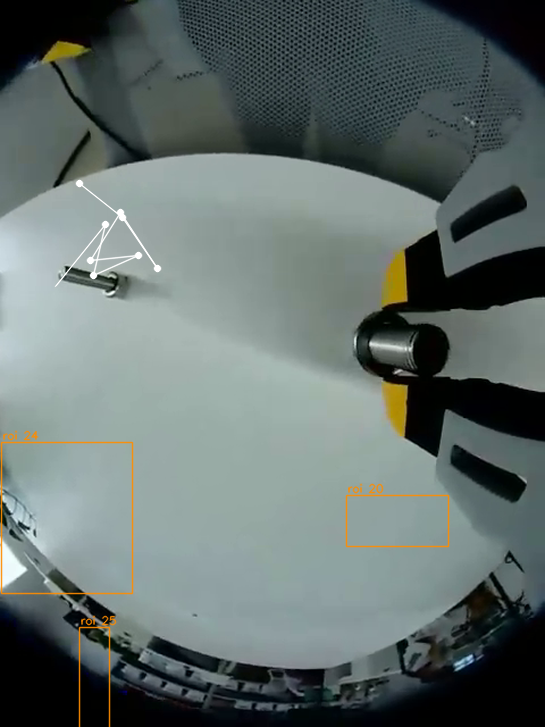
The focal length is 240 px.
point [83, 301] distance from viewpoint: 166 mm
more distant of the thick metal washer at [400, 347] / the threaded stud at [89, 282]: the threaded stud
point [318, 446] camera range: 153 mm
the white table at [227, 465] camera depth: 160 mm
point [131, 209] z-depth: 158 mm
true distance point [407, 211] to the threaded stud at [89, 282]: 231 mm
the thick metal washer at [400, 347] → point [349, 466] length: 106 mm
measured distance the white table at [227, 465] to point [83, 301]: 193 mm
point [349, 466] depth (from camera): 152 mm
